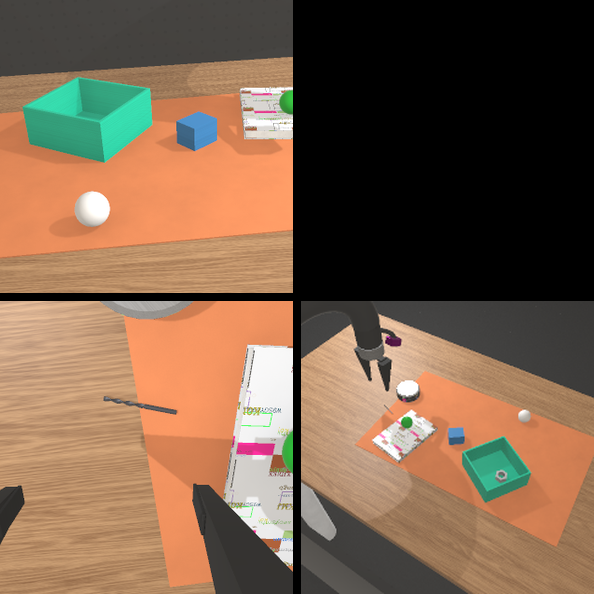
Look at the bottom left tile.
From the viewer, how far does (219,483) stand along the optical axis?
268 millimetres

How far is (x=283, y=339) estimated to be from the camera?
0.743 ft

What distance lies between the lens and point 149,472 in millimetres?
265

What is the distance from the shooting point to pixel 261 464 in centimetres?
24.5

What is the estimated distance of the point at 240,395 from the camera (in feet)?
0.786

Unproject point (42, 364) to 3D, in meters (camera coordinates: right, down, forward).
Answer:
(-0.073, -0.058, 0.233)

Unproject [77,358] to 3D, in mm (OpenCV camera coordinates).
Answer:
(-48, -62, 232)

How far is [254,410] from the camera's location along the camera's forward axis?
0.229m

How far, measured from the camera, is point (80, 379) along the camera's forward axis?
0.237 meters

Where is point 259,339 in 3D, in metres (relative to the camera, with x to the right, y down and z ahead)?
(0.077, -0.073, 0.226)

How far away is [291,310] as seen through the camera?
220mm

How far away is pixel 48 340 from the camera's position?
0.228m
